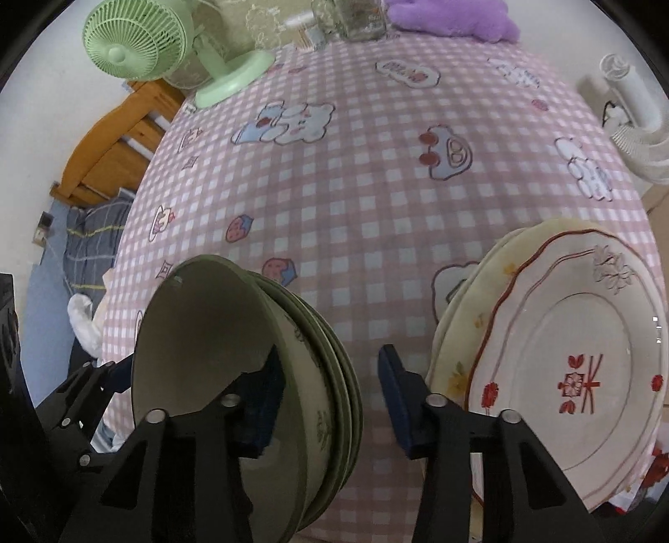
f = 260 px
Question: How far into the scene is pixel column 199, row 244, counting from the camera? Measure in m.
Answer: 0.237 m

Question: Compare pixel column 236, row 116 with pixel column 364, row 473: which one is closer to the camera?
Answer: pixel column 364, row 473

Question: Estimate the distance that separates pixel column 199, row 244 and pixel column 364, row 473. Measure in m.
Answer: 0.253 m

